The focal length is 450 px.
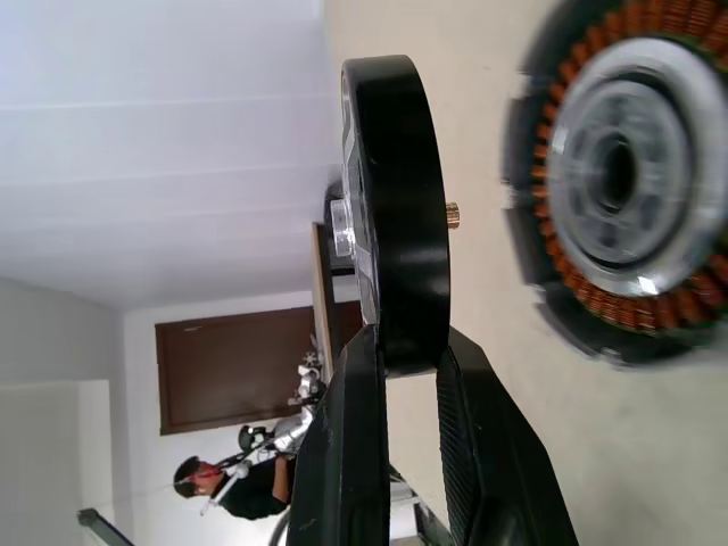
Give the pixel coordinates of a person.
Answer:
(211,484)

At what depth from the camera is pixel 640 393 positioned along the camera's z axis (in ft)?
0.453

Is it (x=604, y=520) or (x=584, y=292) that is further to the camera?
(x=604, y=520)

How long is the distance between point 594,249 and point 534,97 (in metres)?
0.051

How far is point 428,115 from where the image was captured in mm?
83

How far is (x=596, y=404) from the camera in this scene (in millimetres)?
159

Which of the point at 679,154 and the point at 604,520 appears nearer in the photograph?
the point at 679,154

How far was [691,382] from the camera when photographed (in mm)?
121

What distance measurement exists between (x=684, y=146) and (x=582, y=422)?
11.6 cm

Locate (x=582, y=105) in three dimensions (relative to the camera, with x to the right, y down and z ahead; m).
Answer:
(0.059, -0.044, 0.117)

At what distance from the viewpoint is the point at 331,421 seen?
7.0 centimetres

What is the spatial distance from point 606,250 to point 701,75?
1.71 inches

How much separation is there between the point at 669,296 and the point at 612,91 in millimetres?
50

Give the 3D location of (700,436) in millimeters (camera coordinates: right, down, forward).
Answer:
(92, 45, 119)

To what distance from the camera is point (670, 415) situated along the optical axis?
12.8cm

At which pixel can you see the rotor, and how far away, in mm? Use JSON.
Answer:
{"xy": [393, 205], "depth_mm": 79}

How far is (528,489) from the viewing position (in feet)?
0.200

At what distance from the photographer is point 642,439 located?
139 mm

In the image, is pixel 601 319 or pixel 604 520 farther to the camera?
pixel 604 520
